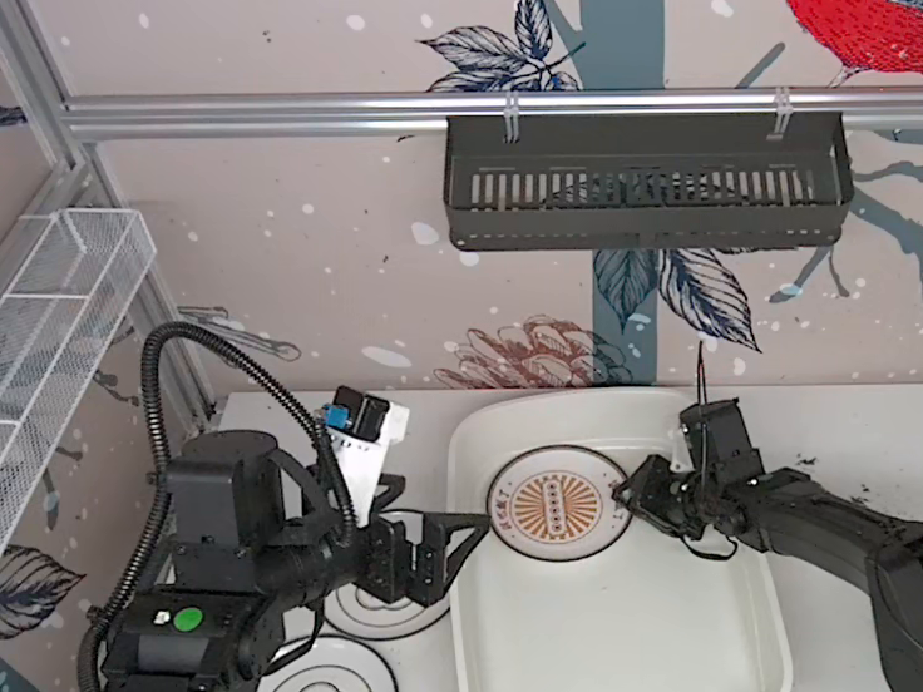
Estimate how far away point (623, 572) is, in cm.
105.7
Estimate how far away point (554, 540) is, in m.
1.081
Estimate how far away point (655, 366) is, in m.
1.249
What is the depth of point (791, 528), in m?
0.789
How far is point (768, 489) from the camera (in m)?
0.855
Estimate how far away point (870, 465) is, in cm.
115.7
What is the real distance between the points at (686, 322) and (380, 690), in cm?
60.0
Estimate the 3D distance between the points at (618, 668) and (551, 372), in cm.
45.5
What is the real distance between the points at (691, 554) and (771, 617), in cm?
11.0
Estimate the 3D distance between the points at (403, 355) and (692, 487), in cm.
48.2
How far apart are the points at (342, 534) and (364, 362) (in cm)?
67.6
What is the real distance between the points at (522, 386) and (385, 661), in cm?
45.5
